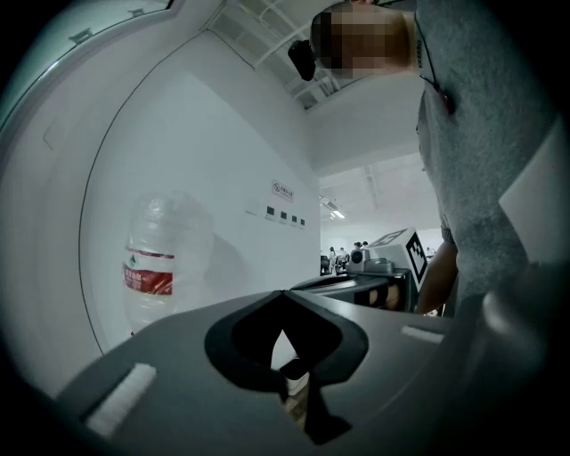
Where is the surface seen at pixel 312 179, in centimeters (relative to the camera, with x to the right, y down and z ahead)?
(31.1, -53.6, 142.3)

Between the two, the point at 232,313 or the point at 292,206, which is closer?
the point at 232,313

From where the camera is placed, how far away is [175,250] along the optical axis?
10.73 inches

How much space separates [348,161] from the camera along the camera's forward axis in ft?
4.04

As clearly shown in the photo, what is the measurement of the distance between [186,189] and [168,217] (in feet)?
1.00

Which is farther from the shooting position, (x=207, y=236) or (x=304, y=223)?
(x=304, y=223)

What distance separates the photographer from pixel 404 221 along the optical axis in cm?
377.1

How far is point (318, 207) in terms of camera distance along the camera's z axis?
4.789ft

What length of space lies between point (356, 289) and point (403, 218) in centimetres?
554.6

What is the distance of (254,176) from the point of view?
2.671ft

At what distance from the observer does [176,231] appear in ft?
0.92

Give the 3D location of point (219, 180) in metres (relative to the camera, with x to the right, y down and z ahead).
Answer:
(-0.331, -0.244, 0.631)

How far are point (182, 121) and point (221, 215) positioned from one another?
20.53 inches

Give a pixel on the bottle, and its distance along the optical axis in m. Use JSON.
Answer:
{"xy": [160, 259], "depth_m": 0.244}

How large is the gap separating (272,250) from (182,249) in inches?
24.13

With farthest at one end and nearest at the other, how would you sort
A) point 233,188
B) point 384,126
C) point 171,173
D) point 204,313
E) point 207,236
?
point 384,126 → point 233,188 → point 171,173 → point 207,236 → point 204,313

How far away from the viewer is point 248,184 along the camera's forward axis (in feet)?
2.54

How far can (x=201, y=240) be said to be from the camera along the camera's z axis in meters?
0.35
